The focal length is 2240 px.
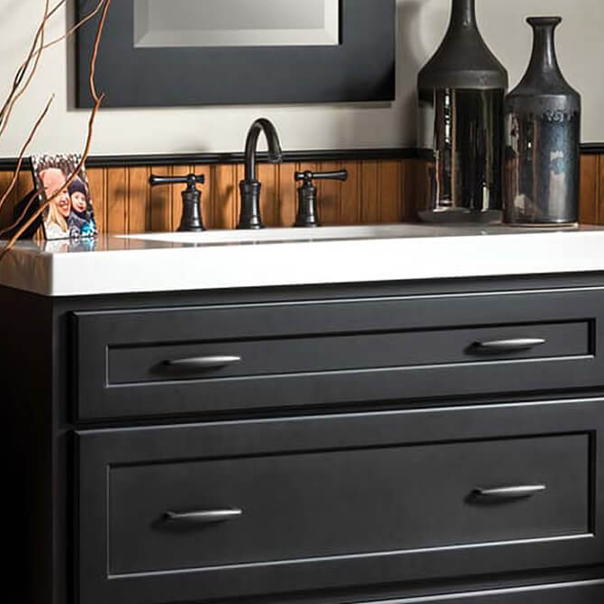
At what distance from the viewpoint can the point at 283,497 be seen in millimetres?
3625

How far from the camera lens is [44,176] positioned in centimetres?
392

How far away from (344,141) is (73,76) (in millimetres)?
590

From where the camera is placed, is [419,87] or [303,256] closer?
[303,256]

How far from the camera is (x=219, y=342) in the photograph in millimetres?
3540

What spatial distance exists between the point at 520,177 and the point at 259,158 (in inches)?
20.6

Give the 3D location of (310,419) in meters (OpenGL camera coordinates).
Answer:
(0.01, -0.19, -3.62)

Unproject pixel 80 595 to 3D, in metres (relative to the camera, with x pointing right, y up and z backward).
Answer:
(-0.34, -0.46, -3.48)

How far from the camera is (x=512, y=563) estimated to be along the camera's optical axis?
3812 mm

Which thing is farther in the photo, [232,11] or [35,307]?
[232,11]

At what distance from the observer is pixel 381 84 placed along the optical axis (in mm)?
4419

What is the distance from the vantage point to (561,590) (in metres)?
3.87

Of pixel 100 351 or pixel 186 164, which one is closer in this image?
pixel 100 351

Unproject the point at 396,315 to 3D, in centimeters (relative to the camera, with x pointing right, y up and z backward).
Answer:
(15, -2, -367)

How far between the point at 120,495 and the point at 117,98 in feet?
3.12

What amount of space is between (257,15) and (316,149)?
0.30m

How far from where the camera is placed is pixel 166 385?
3499 mm

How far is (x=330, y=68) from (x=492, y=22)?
0.38m

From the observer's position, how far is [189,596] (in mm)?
3570

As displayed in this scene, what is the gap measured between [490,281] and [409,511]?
1.34 feet

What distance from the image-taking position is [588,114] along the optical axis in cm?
467
